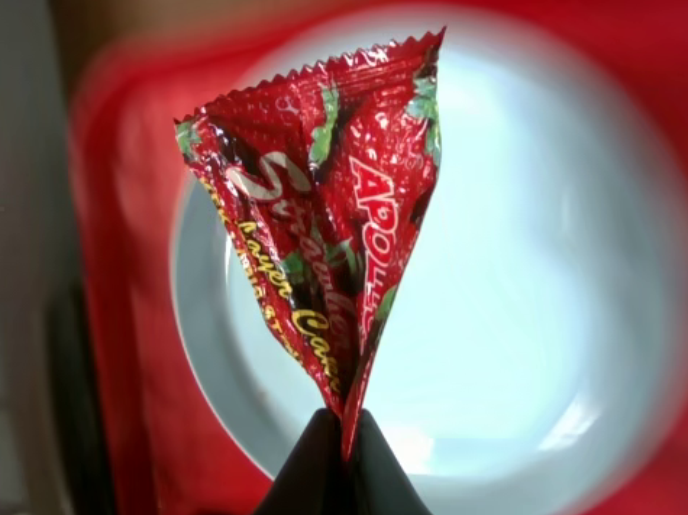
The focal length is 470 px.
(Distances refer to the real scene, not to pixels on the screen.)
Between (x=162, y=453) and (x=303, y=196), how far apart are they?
0.195 m

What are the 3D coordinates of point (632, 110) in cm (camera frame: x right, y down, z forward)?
(8.1, -4.1, 13.1)

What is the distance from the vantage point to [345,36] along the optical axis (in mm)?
158

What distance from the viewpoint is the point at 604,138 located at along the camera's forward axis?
0.134 metres

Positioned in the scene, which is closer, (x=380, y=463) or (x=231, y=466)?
(x=380, y=463)

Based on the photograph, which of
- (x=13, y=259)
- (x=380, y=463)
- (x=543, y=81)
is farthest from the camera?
(x=13, y=259)

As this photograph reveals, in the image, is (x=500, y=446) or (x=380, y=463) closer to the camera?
(x=380, y=463)

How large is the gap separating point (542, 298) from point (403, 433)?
0.071m

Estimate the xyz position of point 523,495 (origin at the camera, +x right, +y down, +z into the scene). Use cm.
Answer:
(5.9, 7.8, 15.3)

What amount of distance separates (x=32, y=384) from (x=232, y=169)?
0.606 ft

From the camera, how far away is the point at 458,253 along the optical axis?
154 mm

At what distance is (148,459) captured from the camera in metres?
0.231

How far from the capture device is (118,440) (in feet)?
0.738

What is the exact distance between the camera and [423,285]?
0.161 m

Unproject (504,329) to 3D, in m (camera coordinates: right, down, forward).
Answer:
(0.052, 0.023, 0.152)

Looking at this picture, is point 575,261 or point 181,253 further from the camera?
point 181,253

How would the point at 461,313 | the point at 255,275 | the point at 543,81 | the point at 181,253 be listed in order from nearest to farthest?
1. the point at 255,275
2. the point at 543,81
3. the point at 461,313
4. the point at 181,253

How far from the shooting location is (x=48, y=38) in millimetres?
210

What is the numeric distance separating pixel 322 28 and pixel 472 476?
16.4 centimetres

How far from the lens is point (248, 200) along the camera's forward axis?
89mm

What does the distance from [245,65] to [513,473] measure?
0.172 meters

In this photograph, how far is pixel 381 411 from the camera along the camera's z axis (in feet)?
0.574

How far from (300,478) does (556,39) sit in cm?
13.5
